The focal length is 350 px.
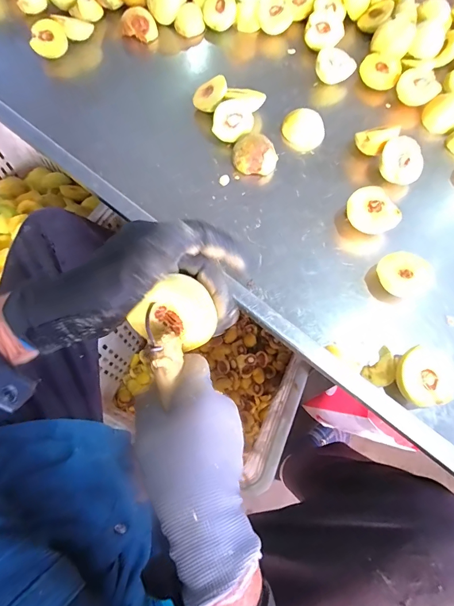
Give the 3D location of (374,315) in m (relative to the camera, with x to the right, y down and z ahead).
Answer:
(0.195, 0.017, 0.464)

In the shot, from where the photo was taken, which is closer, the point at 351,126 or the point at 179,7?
the point at 351,126

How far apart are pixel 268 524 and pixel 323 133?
56.7 cm

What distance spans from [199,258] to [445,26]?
695mm

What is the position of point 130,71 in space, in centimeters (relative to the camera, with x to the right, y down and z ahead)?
(-17.9, -42.9, 65.4)

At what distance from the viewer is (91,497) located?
0.346 m

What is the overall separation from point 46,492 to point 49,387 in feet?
0.432

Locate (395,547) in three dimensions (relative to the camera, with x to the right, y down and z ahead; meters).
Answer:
(0.149, 0.217, 0.313)

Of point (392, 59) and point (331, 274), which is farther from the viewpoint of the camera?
point (392, 59)

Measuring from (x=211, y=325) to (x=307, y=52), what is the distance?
62.4cm

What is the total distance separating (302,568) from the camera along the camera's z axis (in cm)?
32.8

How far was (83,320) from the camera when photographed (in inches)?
9.01

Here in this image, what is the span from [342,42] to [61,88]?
56.5 centimetres

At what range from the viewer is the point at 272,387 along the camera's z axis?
75.9 cm

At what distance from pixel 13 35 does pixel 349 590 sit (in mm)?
949

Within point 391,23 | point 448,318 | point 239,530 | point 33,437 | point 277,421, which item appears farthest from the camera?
point 391,23

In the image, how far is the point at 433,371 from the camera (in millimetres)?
398

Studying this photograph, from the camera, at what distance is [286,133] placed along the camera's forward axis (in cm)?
57.2

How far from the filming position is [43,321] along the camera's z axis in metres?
0.238

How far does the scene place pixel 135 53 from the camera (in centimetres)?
67.3

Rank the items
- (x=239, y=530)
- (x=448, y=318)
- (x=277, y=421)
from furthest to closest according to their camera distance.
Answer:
(x=277, y=421) > (x=448, y=318) > (x=239, y=530)

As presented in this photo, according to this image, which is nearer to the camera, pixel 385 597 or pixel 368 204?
pixel 385 597

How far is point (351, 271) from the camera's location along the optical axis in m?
0.487
